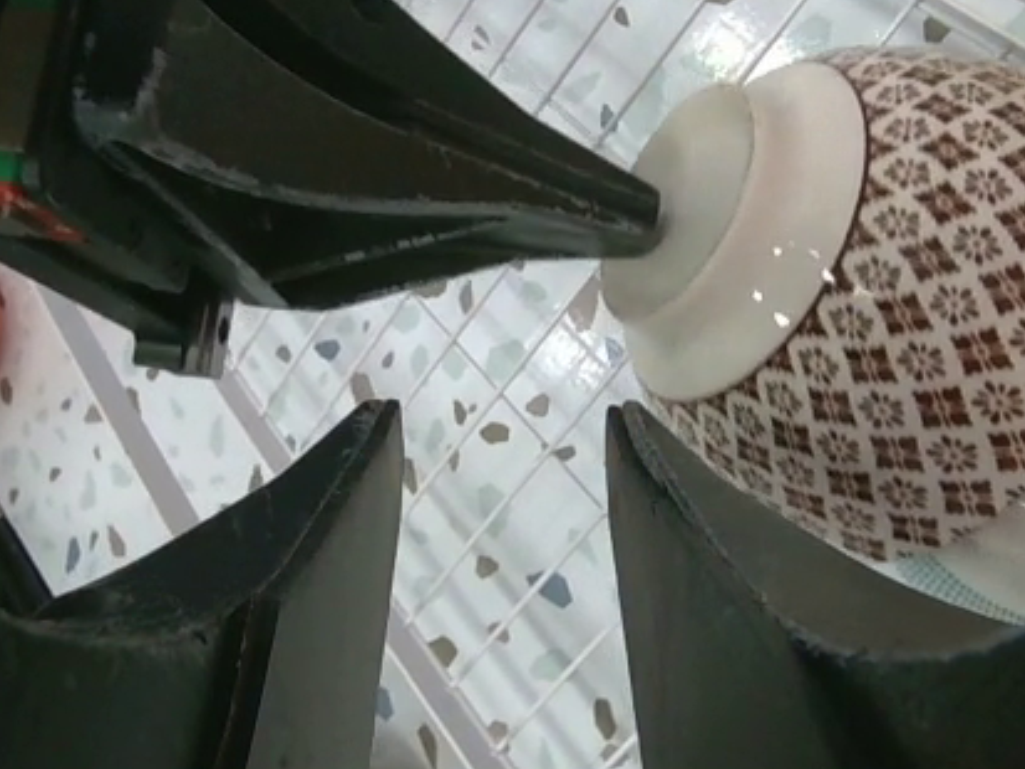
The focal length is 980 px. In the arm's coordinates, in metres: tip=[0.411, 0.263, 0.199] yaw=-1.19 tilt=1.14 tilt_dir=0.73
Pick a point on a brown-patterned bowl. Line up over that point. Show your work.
Brown-patterned bowl: at (924, 316)
Where the gripper would land: (862, 436)
Offset right in the image: about 0.051 m
Offset up in the image: about 0.019 m
Image right, in the arm's axes = (cos(yaw), sin(yaw)) = (cos(-1.19), sin(-1.19)) = (0.372, -0.928)
Image up, in the arm's axes = (-sin(yaw), cos(yaw)) = (0.928, 0.372)
Move = offset right * image right + offset up * image up = 0.051 * (0.372, -0.928) + 0.019 * (0.928, 0.372) = (0.037, -0.040) m
Target = tip + move = (0.411, 0.263) + (0.037, -0.040) = (0.448, 0.223) m
Length of the move = sqrt(0.037^2 + (-0.040)^2) = 0.054 m
Already lined up (within 0.02 m)? 0.054 >= 0.02, so no
